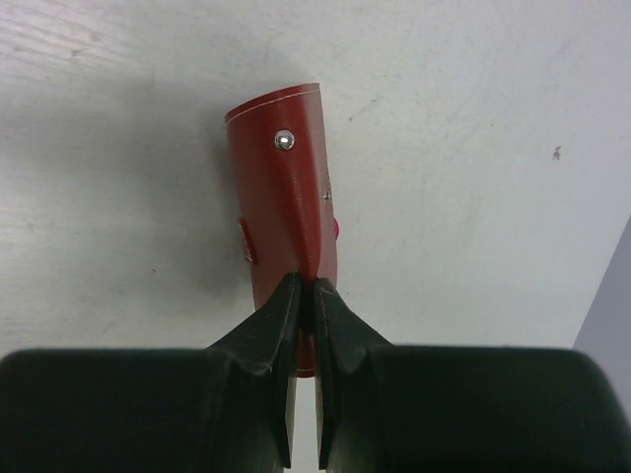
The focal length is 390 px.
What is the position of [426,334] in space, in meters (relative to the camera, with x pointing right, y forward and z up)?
(0.091, 0.311, -0.080)

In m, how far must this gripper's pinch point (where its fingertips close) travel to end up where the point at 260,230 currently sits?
0.027

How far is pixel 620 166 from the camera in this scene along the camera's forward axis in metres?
0.387

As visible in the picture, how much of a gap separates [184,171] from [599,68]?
1.133 ft

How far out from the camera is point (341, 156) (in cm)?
22.1

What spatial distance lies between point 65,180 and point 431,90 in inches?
8.03

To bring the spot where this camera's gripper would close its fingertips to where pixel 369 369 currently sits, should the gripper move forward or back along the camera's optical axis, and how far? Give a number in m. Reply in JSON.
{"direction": "back", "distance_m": 0.111}

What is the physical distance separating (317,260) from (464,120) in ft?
0.572

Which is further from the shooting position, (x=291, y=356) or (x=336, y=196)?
(x=336, y=196)

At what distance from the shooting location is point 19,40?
0.139 m

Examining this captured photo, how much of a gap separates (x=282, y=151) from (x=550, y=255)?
0.339 m

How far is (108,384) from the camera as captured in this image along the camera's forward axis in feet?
0.103

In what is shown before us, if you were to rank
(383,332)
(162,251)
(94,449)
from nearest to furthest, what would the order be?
(94,449) < (162,251) < (383,332)

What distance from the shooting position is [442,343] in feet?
1.069

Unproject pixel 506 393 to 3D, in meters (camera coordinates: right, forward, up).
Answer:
(0.016, 0.031, -0.013)

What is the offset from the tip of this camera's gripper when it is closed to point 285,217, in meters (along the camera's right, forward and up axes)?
(-0.007, -0.006, 0.025)

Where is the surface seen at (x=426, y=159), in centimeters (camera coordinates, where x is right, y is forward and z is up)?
(7.4, 25.4, 5.0)

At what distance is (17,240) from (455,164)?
252 mm

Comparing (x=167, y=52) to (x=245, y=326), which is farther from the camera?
(x=167, y=52)

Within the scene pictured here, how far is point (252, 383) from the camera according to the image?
44mm

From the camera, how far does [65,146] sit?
15.5cm

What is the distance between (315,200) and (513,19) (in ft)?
0.707

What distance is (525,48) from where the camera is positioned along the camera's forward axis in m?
0.268

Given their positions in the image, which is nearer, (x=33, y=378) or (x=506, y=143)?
(x=33, y=378)

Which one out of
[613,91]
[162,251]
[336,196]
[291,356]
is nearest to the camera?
[291,356]

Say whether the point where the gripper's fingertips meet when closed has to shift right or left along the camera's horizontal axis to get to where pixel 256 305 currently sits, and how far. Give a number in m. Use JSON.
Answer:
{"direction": "left", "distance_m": 0.022}

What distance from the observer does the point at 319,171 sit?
0.146m
